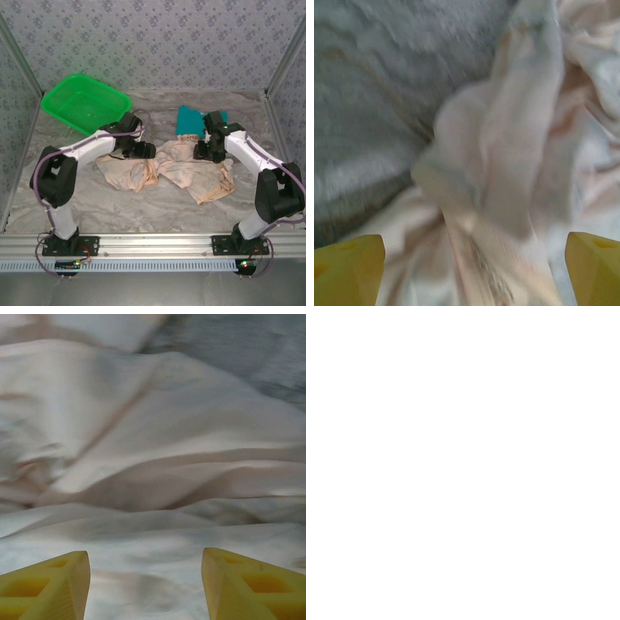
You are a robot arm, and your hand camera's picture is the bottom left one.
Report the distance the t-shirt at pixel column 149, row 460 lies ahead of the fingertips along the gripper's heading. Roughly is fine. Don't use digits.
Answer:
Three inches
